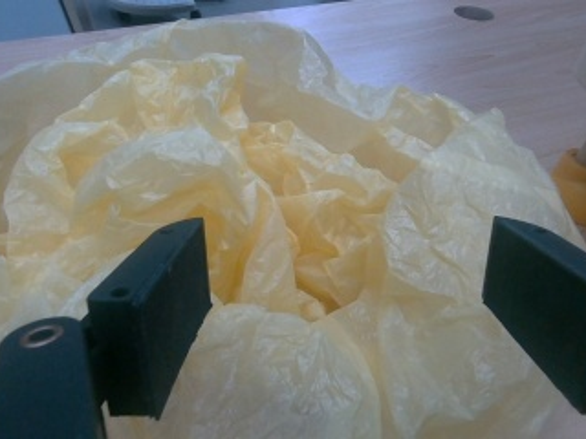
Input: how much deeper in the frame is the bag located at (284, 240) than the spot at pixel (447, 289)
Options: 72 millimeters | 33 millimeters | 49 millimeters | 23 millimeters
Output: 33 millimeters
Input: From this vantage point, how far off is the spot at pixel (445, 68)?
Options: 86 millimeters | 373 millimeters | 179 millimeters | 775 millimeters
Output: 373 millimeters
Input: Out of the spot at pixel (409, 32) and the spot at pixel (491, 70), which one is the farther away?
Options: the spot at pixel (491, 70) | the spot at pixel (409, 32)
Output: the spot at pixel (409, 32)
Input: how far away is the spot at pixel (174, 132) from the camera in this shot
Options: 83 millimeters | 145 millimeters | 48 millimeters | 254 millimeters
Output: 145 millimeters
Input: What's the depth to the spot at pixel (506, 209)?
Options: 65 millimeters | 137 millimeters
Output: 137 millimeters
